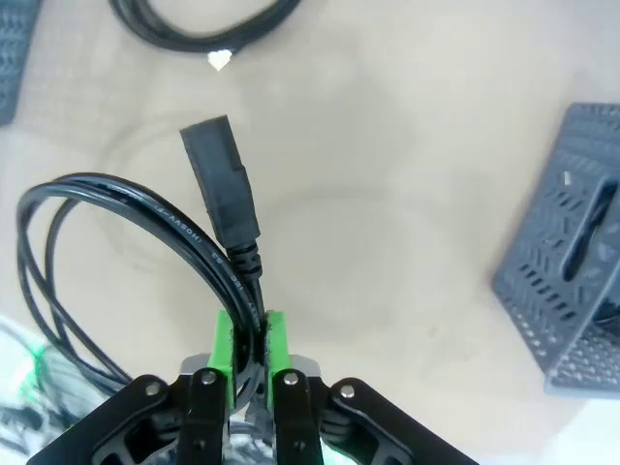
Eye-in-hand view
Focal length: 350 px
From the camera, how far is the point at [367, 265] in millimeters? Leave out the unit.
292

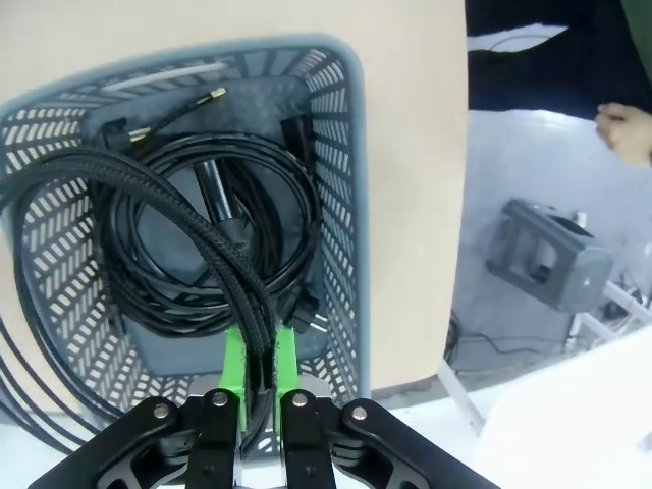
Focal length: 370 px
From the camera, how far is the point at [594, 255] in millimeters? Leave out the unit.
1025

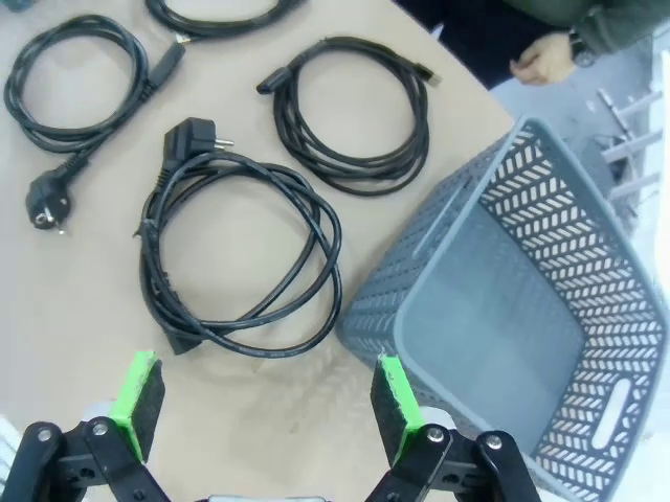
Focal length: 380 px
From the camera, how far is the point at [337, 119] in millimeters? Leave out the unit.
342

